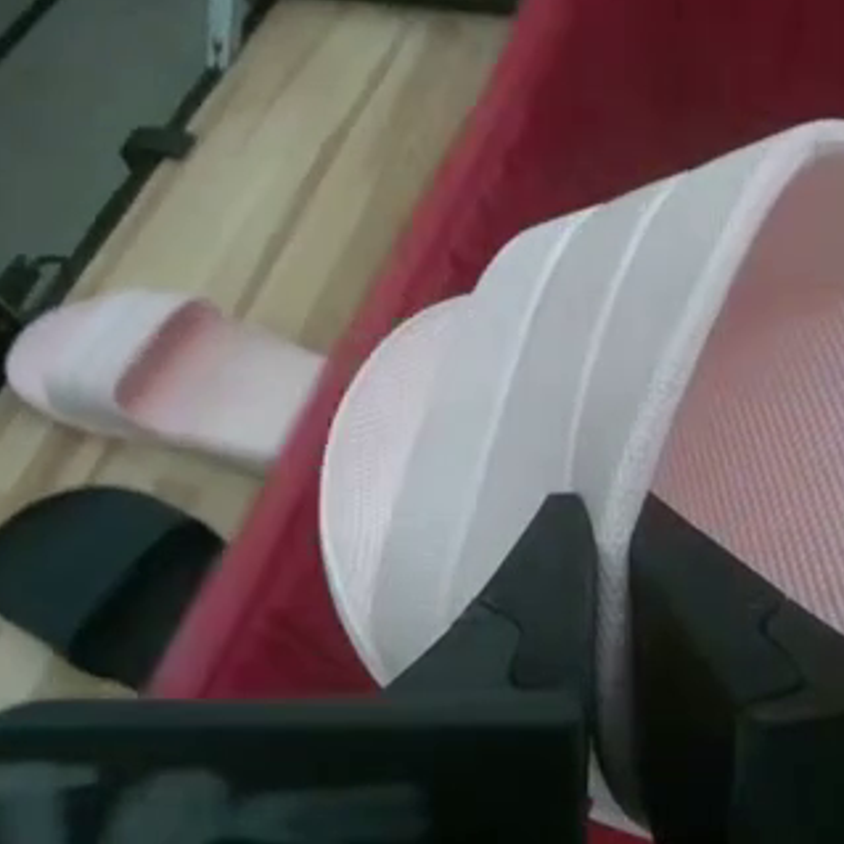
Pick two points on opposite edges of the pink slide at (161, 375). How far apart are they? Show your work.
Actual size ≈ 9.3 cm
Edge pixels: (148, 437), (179, 295)
Size in pixels = sqrt((179 - 148)^2 + (437 - 295)^2) = 145 px
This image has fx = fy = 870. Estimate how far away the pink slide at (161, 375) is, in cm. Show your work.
Depth = focal length * actual size / size in pixels = 870 * 9.3 / 145 = 55.8 cm
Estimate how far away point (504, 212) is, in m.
0.404
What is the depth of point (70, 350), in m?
0.542
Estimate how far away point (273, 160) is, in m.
0.701
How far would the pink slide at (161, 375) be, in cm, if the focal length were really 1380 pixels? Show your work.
Depth = focal length * actual size / size in pixels = 1380 * 9.3 / 145 = 88.5 cm
